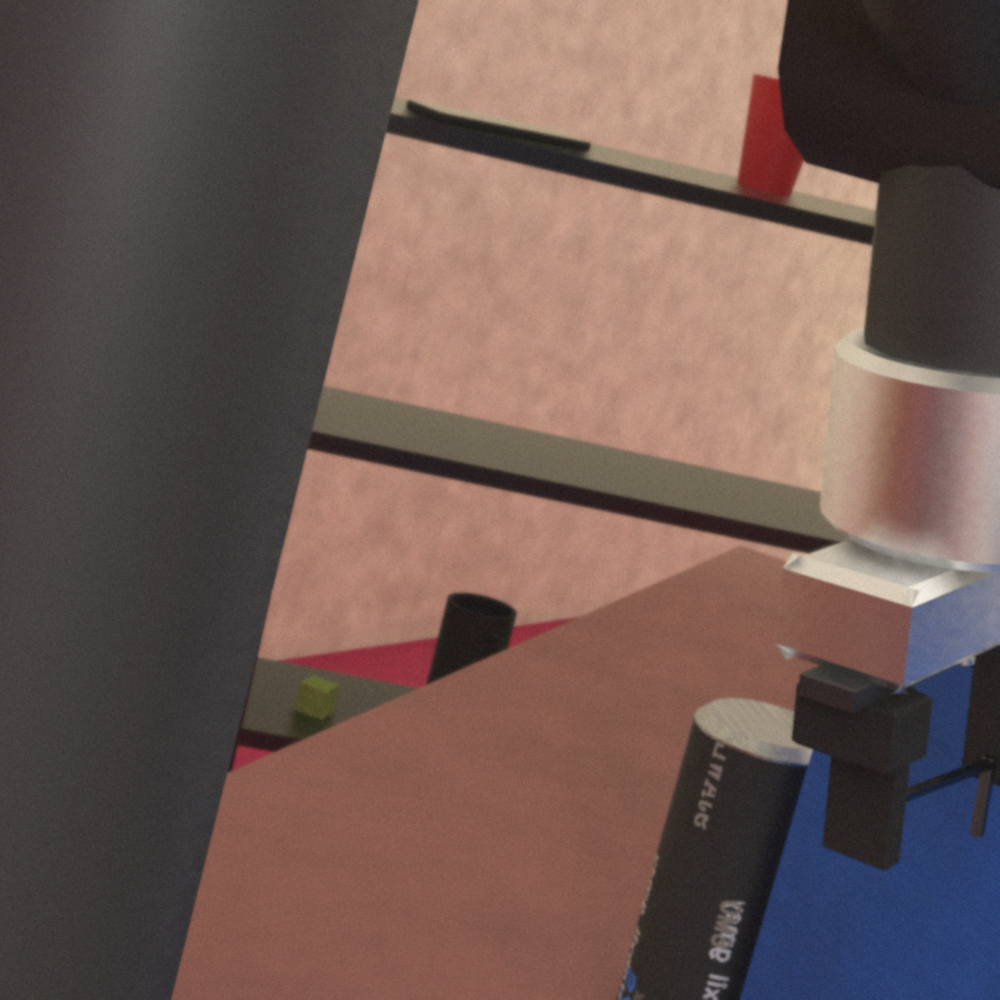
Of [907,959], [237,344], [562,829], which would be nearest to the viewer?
[237,344]

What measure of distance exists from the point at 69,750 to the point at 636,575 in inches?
176.35

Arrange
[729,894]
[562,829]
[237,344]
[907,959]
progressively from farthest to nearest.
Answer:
[562,829]
[729,894]
[907,959]
[237,344]

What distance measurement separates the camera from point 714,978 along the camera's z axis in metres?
0.767

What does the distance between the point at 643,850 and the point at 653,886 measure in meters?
0.211

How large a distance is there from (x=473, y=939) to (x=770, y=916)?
0.542 ft

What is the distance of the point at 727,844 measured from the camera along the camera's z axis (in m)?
0.756

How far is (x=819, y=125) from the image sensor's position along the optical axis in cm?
50.0

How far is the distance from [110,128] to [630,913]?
737 mm

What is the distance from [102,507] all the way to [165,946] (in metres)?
0.060

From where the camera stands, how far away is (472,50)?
371.6cm

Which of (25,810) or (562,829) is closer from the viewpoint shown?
(25,810)

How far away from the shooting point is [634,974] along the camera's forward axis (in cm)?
78.5

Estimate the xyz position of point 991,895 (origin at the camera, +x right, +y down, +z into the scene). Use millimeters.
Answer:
(139, 112, 616)

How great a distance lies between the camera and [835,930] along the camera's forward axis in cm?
69.2

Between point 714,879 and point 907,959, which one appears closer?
point 907,959

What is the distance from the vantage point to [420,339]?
152.29 inches

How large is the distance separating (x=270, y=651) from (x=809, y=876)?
316.9 centimetres

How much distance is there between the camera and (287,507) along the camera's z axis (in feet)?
0.828

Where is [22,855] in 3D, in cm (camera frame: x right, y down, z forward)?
(-5.2, 3.9, 23.9)

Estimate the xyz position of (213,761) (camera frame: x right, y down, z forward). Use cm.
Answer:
(-3.4, 3.1, 25.6)

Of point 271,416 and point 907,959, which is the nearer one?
point 271,416

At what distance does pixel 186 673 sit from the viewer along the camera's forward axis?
0.798 feet
